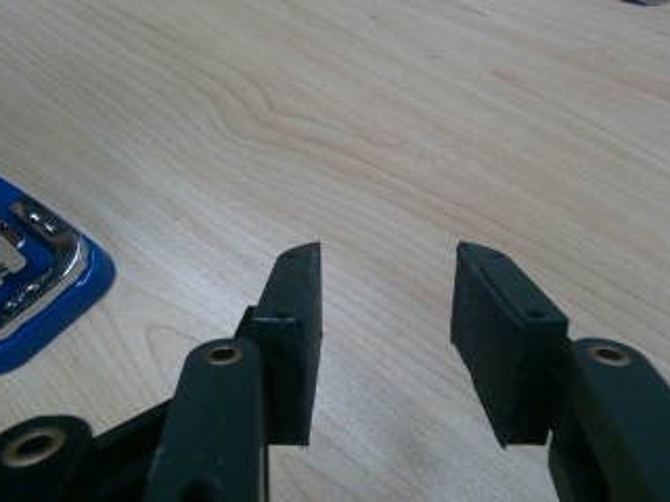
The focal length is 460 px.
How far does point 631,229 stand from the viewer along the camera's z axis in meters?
0.19

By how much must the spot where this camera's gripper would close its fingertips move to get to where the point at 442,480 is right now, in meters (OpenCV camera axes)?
(0.019, 0.060, 0.021)

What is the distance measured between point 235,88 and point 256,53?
36 millimetres

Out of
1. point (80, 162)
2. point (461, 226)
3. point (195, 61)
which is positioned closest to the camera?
point (461, 226)

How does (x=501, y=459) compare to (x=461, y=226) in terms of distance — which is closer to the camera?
(x=501, y=459)

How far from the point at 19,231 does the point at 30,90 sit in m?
0.12

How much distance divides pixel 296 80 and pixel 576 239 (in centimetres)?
16.5

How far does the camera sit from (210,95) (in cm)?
24.5

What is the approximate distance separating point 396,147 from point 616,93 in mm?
130

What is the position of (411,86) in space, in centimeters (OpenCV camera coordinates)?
(4.2, -8.9, 24.6)

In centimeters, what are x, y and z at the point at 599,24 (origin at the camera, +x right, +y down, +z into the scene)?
(16.9, -14.5, 28.2)

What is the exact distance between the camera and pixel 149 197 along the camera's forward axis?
0.20 meters

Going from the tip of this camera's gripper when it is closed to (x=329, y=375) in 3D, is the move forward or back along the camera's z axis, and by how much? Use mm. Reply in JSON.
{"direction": "forward", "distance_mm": 41}

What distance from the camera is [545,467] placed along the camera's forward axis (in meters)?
0.13

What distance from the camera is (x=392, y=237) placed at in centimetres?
18.7

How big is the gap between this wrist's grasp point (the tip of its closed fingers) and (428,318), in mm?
59

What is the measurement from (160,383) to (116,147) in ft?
0.41

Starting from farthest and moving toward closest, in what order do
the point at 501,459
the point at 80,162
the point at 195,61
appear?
1. the point at 195,61
2. the point at 80,162
3. the point at 501,459

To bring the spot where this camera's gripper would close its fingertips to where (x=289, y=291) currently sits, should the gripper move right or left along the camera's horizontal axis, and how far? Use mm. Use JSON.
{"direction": "left", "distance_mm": 21}

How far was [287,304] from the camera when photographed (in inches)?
3.07

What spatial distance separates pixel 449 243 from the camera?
7.25 inches

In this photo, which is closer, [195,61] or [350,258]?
[350,258]

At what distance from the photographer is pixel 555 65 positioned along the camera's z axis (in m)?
0.26

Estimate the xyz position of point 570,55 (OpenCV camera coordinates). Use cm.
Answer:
(13.9, -11.5, 26.2)

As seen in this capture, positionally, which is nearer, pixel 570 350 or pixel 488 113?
pixel 570 350

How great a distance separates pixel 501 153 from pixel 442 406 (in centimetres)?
12.7

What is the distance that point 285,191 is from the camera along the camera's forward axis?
20.3 centimetres
